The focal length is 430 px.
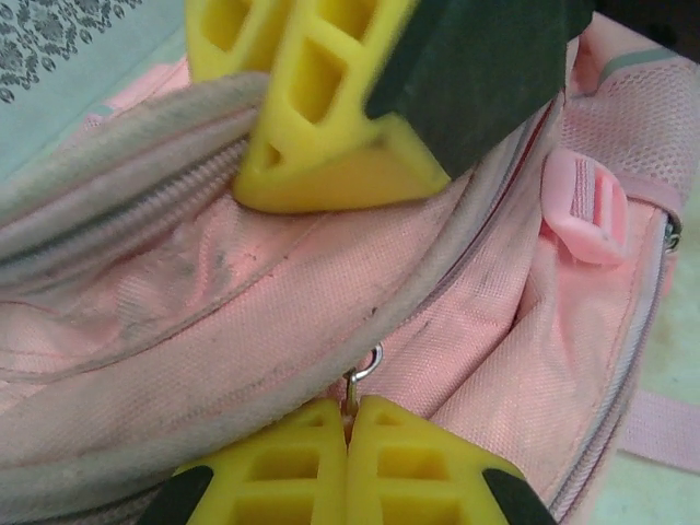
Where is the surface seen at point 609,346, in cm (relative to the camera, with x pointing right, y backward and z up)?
(7.1, -11.4, -2.1)

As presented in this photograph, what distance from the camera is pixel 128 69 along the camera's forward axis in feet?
1.783

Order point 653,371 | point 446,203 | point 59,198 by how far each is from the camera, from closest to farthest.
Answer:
point 59,198
point 446,203
point 653,371

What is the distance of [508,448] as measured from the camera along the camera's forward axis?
9.8 centimetres

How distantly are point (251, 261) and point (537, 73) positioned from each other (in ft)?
0.193

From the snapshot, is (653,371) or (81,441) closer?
(81,441)

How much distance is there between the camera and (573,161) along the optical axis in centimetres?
12.8

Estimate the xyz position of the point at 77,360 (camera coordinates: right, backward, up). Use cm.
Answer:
(-4.6, -7.4, -1.6)

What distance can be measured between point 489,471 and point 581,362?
62 millimetres

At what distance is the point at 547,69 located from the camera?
0.072m

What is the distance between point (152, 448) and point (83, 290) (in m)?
0.031

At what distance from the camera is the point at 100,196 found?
6.4 centimetres

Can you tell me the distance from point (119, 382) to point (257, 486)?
29 millimetres

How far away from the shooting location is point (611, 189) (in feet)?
0.415

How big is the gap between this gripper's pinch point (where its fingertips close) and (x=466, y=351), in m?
0.036

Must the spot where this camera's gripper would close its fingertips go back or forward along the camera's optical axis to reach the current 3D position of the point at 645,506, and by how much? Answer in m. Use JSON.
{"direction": "forward", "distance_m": 0.054}

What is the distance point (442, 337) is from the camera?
107mm

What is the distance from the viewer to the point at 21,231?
63 mm

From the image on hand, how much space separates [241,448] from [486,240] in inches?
3.13

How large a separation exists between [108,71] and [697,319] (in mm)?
623

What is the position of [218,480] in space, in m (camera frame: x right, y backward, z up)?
(-0.018, -0.061, -0.031)

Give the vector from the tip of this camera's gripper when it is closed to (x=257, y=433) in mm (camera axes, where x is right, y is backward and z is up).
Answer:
(-16, 19, 5)

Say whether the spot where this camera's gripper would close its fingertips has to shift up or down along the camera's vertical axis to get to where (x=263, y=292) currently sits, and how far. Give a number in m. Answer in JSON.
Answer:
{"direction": "up", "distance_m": 0.030}

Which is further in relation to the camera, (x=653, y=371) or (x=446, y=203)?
(x=653, y=371)

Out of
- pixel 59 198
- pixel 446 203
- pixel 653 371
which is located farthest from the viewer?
pixel 653 371

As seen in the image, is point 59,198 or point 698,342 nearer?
point 59,198

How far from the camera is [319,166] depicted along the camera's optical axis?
0.065 metres
